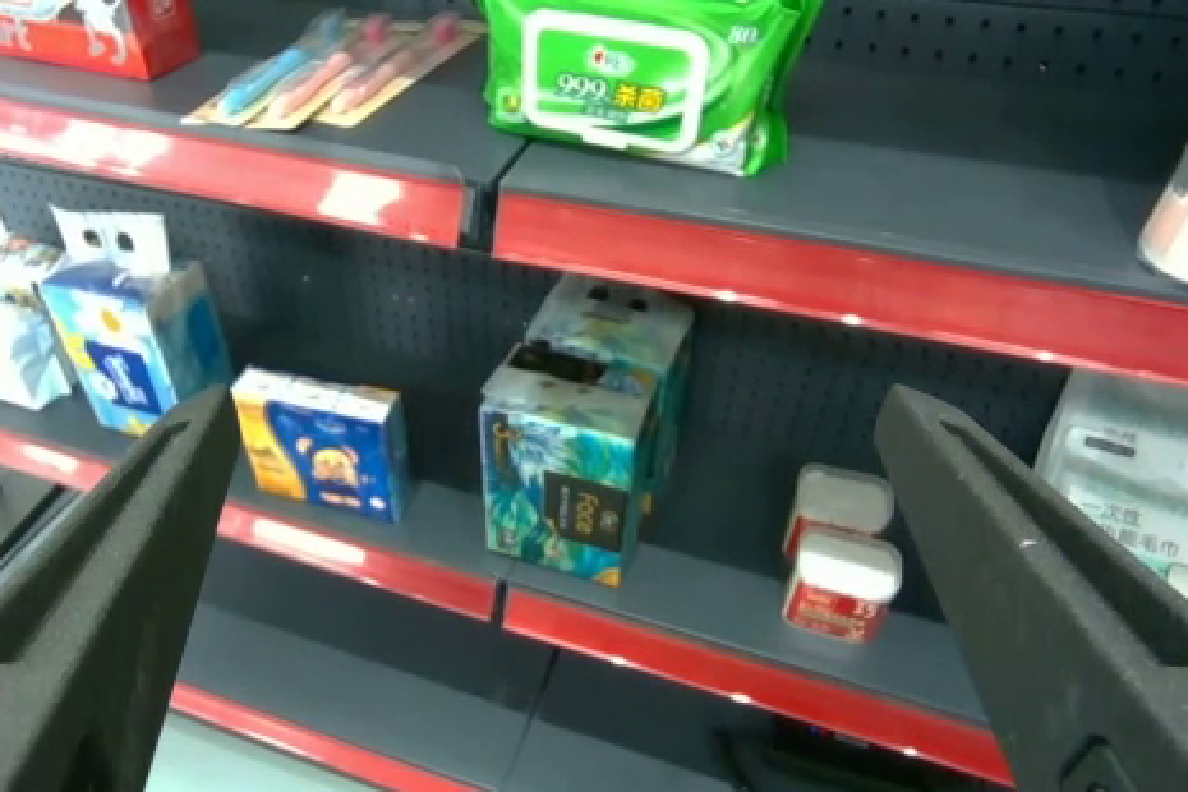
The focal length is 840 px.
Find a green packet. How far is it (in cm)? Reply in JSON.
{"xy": [639, 60], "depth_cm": 49.0}
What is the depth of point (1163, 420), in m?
0.722
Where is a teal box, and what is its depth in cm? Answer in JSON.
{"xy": [139, 333], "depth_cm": 79.3}
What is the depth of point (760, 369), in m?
0.856
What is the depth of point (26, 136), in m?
0.612
